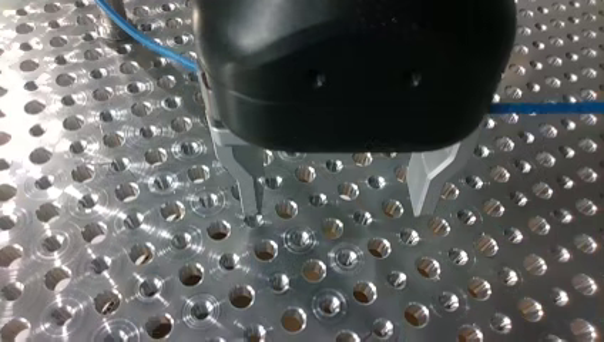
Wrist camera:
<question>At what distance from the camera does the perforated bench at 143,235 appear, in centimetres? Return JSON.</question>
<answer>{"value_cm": 16.4}</answer>
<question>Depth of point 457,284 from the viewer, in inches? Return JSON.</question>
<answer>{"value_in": 6.6}</answer>
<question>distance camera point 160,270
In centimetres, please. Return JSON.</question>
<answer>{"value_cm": 15.7}</answer>
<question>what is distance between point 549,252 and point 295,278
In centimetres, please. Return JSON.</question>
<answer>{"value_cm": 10.6}</answer>
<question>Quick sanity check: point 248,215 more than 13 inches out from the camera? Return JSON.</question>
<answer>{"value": false}</answer>
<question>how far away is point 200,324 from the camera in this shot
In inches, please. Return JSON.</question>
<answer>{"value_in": 5.8}</answer>
